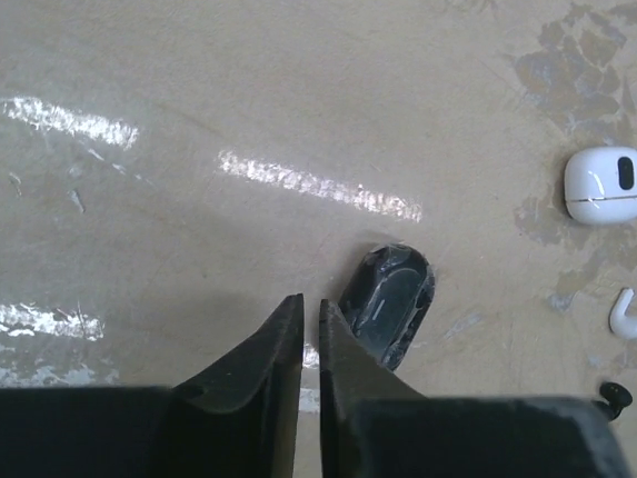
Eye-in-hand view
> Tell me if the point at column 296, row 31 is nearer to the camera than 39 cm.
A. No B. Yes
B
